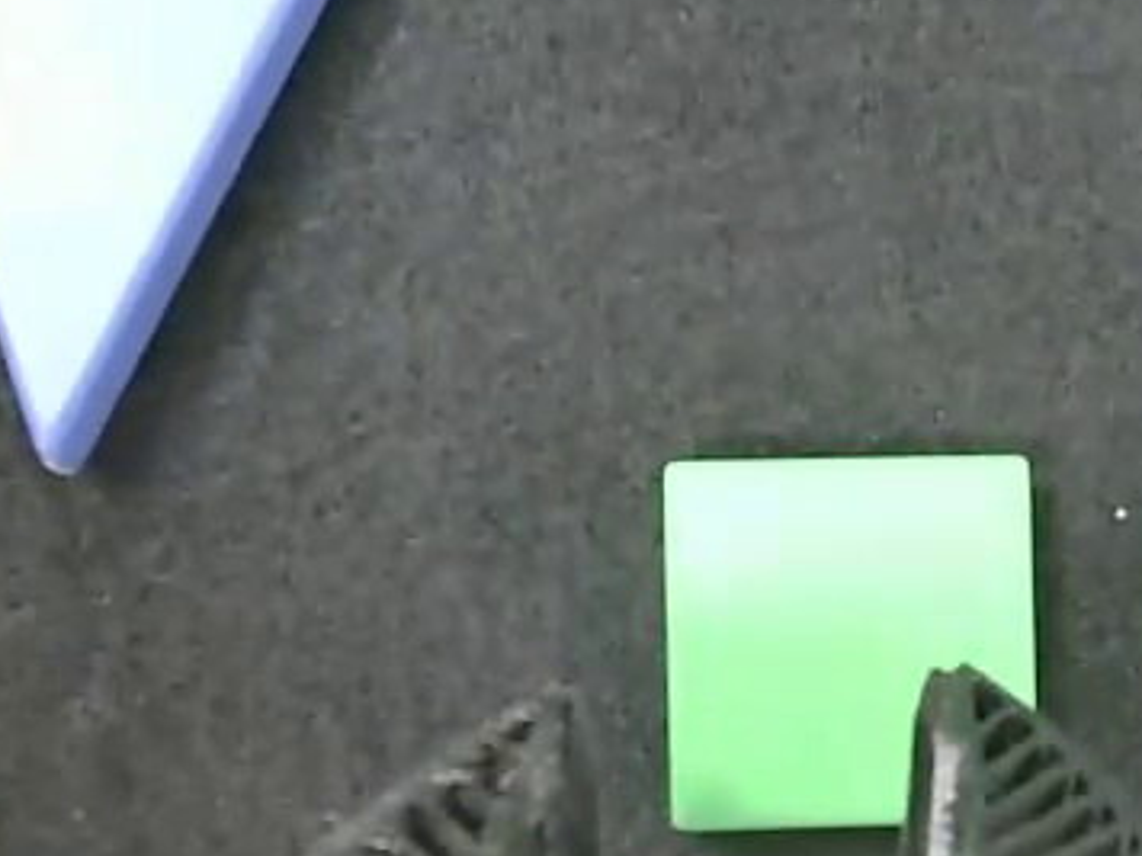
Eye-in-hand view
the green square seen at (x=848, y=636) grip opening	36 mm
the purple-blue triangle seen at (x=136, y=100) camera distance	141 mm
